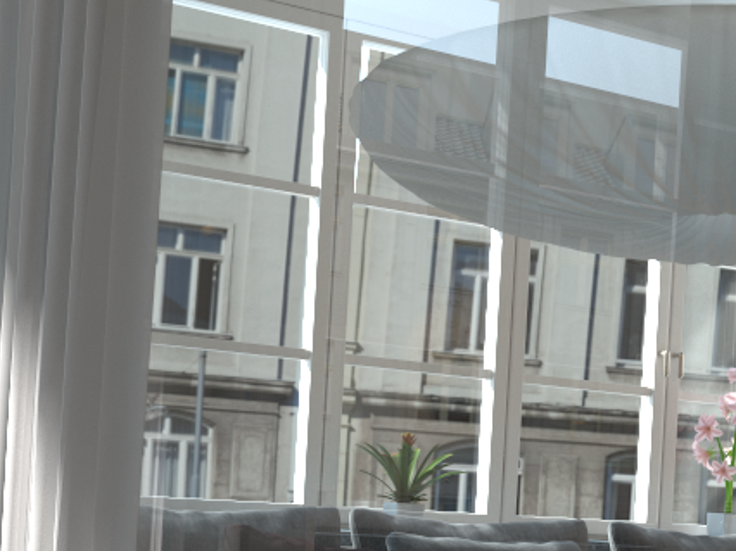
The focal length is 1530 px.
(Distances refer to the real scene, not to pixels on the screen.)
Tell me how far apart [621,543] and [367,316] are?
1.67 ft

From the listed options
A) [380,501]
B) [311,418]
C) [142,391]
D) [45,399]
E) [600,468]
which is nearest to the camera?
[600,468]

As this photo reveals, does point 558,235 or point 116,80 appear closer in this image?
point 558,235

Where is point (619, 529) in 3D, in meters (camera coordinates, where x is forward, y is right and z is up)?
(1.13, 0.19, -0.19)

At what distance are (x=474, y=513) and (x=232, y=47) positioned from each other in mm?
879

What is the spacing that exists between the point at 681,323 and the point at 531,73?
33 cm

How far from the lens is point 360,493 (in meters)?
1.54

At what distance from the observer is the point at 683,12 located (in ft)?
3.75

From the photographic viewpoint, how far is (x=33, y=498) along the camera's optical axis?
7.12 feet

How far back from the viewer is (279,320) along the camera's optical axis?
1780 mm

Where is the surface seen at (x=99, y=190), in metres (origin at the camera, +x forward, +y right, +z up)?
(1.99, -0.33, 0.10)

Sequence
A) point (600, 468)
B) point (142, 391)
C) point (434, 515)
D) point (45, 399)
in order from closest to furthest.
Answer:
point (600, 468)
point (434, 515)
point (142, 391)
point (45, 399)

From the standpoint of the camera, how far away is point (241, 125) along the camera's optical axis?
1.96 m

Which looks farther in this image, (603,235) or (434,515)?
(434,515)

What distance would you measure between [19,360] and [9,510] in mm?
223

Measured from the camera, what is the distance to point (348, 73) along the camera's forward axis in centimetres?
168

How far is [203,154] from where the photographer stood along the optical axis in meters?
2.07

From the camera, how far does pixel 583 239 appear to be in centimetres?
123

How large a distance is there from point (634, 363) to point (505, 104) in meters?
0.32

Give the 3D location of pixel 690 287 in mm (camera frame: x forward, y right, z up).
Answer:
(1091, 231, -7)

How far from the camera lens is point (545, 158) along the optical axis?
4.25 feet

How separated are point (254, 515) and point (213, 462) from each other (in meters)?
0.16

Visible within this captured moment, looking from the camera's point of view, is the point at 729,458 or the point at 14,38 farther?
the point at 14,38
